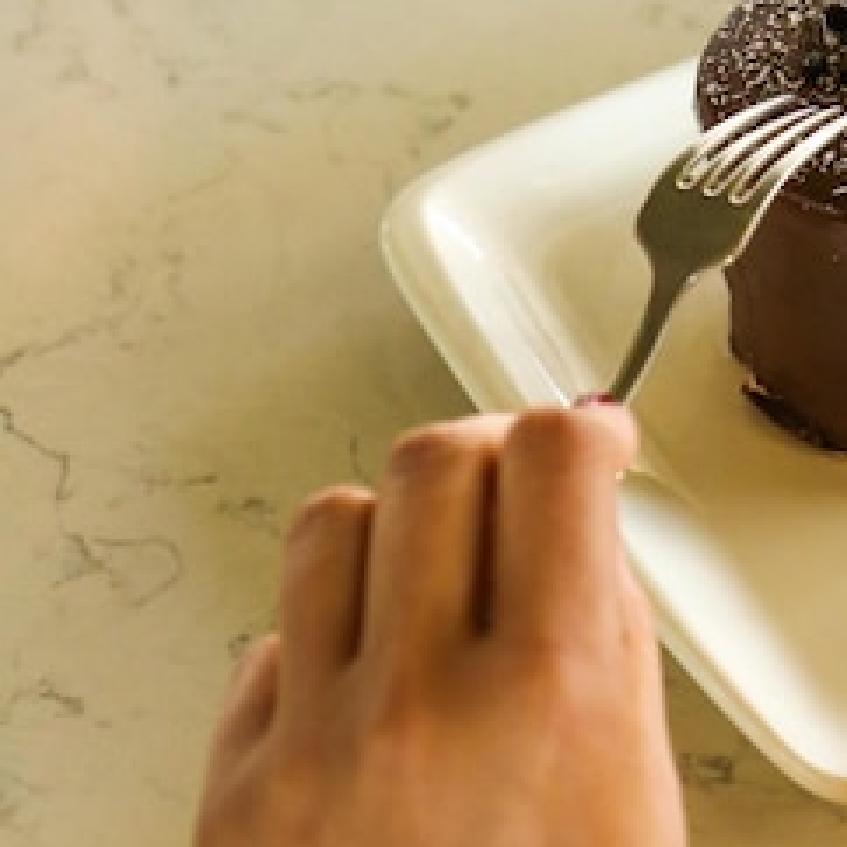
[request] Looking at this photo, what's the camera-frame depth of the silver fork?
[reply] About 69.4cm
